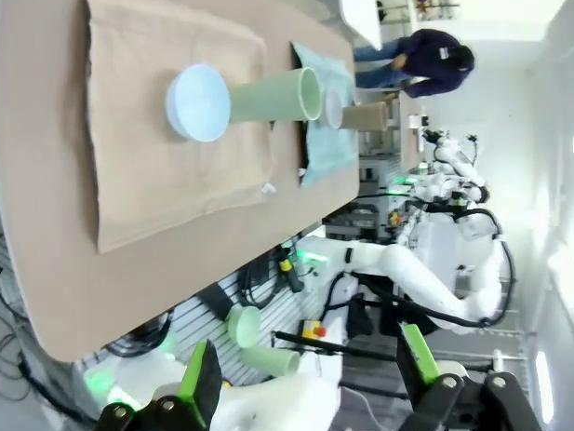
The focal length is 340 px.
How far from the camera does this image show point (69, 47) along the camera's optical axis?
31.1 centimetres

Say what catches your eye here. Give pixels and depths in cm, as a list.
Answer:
- blue bowl (194, 103): 47.5 cm

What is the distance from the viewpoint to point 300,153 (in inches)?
35.84

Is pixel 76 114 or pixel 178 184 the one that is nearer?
pixel 76 114

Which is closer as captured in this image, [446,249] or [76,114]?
[76,114]

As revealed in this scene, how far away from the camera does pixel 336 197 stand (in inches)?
43.85

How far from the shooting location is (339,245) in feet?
3.84

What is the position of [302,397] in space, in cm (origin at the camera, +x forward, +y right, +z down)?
(47.3, 2.6, 28.3)

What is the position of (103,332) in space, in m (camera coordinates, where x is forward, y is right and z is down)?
(0.402, -0.254, 0.163)

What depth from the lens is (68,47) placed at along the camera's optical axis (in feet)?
1.01

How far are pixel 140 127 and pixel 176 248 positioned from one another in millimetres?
209

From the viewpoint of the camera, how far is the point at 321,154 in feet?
3.09

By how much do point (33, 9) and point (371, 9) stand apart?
1646 millimetres

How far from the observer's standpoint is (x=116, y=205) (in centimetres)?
40.8

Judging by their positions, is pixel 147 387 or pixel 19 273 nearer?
pixel 19 273

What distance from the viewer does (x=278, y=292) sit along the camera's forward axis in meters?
1.06

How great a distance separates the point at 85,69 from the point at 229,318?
0.68m

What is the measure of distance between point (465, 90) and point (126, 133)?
516.9 cm
